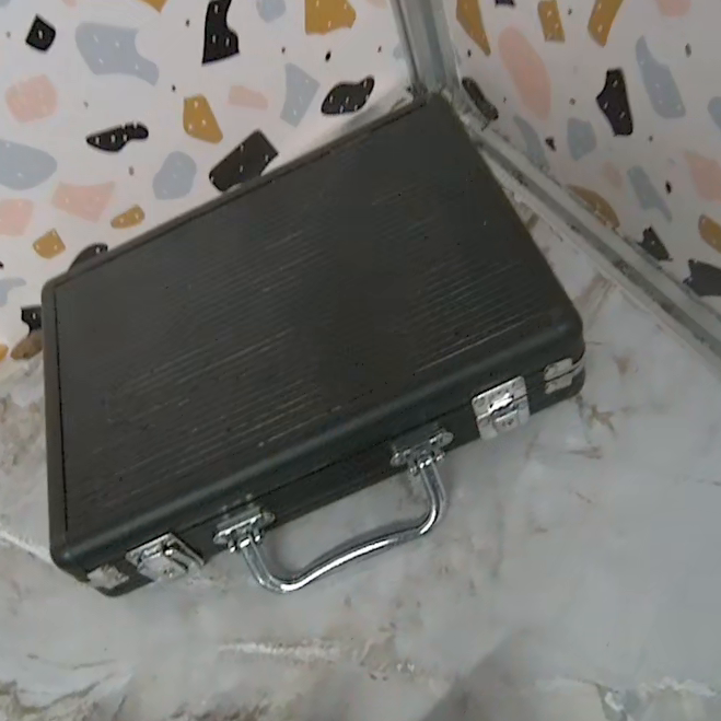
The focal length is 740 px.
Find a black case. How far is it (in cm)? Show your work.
Position in the image: (302, 327)
Opposite edges: (47, 448), (527, 234)
Apparent span = sqrt((527 - 47)**2 + (448 - 234)**2) = 526 px
Real span ~ 28.9 cm
Depth = focal length * real span / apparent span = 740 * 28.9 / 526 = 40.7 cm
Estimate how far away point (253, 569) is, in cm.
41.1
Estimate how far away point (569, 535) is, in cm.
37.5
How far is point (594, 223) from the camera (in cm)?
52.4
